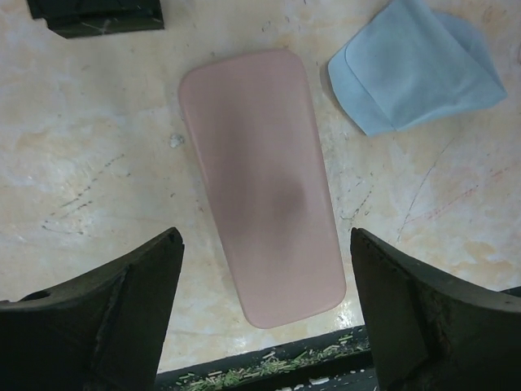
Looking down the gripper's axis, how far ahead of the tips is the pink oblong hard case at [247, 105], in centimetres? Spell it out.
six centimetres
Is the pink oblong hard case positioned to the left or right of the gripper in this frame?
left
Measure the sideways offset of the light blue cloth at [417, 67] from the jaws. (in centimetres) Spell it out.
nine centimetres right
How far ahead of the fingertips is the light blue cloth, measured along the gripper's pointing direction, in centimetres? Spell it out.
ten centimetres
